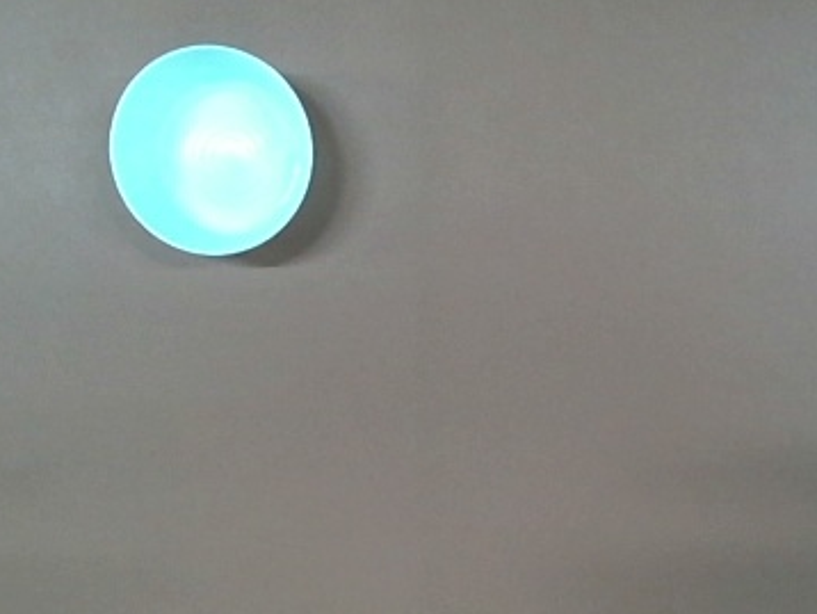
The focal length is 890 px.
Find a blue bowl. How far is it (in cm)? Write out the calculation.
Location: (208, 131)
Edges: (211, 46), (211, 254)
Apparent span = 254 − 46 = 208 px
Physical span ≈ 12.1 cm
Depth = focal length × physical span ÷ apparent span = 890 × 12.1 ÷ 208 = 51.8 cm
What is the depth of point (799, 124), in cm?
54.4
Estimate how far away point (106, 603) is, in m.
0.608
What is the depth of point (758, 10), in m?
0.534
